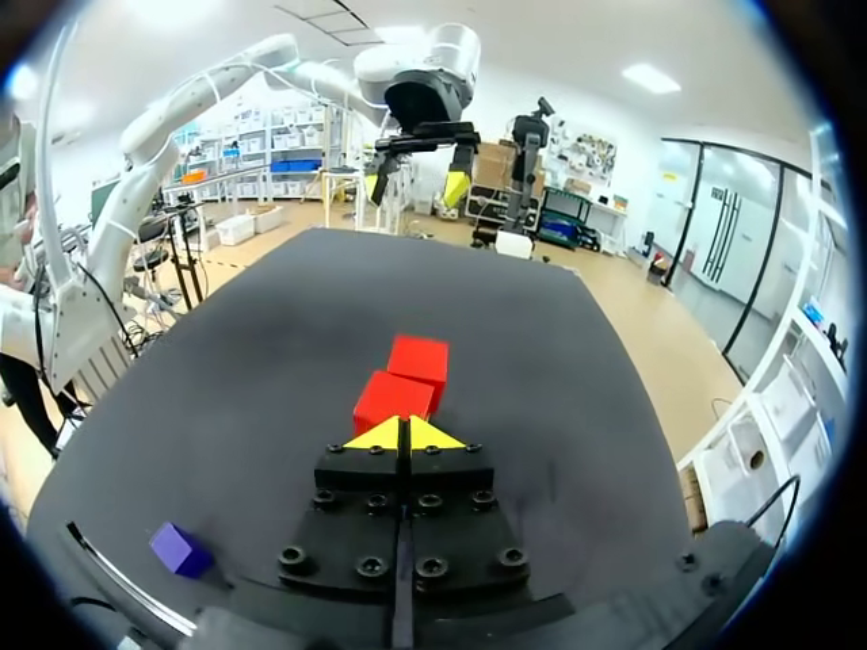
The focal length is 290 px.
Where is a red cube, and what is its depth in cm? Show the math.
Location: (420, 359)
Endpoints: (388, 364), (445, 379)
Apparent size = sqrt((445 - 388)^2 + (379 - 364)^2) = 59 px
True size ≈ 3.0 cm
Depth = focal length * true size / apparent size = 290 * 3.0 / 59 = 14.7 cm
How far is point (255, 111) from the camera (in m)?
3.320
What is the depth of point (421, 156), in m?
3.718
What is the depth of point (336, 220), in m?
3.254
